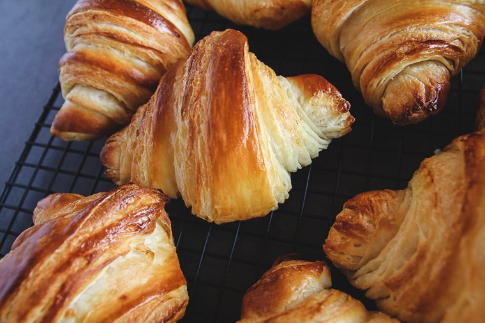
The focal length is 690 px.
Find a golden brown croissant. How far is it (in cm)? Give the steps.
Position in the image: (227, 130)
Opposite edges: (103, 161), (346, 102)
Size in pixels = sqrt((346 - 103)**2 + (161 - 102)**2) = 250 px
Actual size ~ 12.5 cm
Distance from the camera = focal length * actual size / size in pixels = 690 * 12.5 / 250 = 34.5 cm
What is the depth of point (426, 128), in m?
0.38
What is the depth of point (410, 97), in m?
0.34
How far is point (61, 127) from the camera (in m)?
0.39
